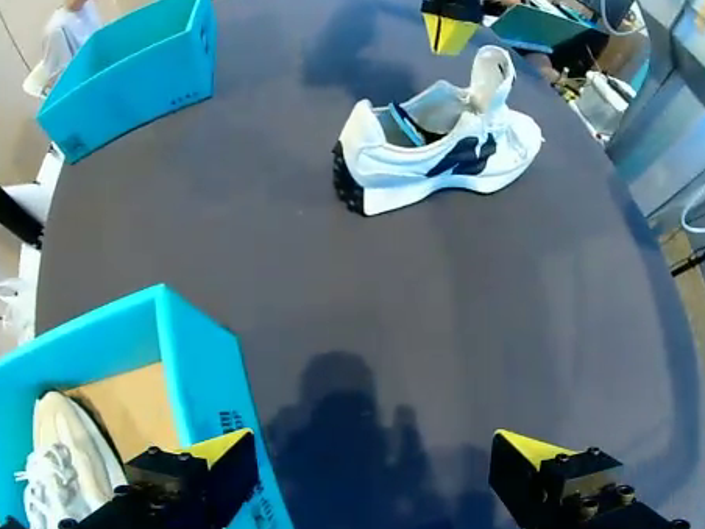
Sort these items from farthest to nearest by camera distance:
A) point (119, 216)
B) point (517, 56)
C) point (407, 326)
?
point (517, 56) → point (119, 216) → point (407, 326)

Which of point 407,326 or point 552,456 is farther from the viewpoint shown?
point 407,326

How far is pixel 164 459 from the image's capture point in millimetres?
62

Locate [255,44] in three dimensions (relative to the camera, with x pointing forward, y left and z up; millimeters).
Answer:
(550, 205, 460)

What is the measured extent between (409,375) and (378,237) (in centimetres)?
14.9

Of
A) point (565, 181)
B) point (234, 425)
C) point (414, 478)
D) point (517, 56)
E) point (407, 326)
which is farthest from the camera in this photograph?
point (517, 56)

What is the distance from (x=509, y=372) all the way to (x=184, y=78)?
0.605 metres

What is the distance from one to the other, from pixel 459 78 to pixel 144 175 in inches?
20.96

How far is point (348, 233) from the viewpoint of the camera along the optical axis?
359 mm

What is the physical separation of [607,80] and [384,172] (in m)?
1.841

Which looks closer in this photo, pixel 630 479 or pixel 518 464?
pixel 518 464

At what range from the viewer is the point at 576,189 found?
40.5 centimetres

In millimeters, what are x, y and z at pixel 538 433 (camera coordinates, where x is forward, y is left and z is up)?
(269, -193, -170)

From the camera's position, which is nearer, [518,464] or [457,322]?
[518,464]

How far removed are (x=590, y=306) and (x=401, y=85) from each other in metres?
0.432

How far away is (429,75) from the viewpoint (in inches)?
19.62

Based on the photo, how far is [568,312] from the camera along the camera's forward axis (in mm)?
325

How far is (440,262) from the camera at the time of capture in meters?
0.347

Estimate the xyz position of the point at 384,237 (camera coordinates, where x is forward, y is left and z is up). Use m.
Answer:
(0.358, -0.034, 0.029)

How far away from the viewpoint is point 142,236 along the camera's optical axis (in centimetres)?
36.0

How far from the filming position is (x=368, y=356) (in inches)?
11.96

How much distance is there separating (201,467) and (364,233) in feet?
1.024

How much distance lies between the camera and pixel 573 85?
181.5cm
